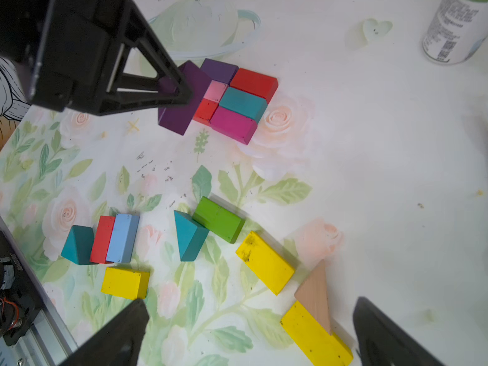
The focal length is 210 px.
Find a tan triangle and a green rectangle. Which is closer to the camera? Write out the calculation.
Tan triangle: pixel (311, 292), depth ≈ 18.6 cm
Green rectangle: pixel (218, 219), depth ≈ 24.6 cm
Compare the depths: 18.6 < 24.6
Answer: tan triangle
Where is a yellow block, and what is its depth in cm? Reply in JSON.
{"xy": [124, 283], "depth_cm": 26.4}
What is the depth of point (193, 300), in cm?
24.6
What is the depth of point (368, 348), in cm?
8.3
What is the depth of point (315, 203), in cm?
23.1
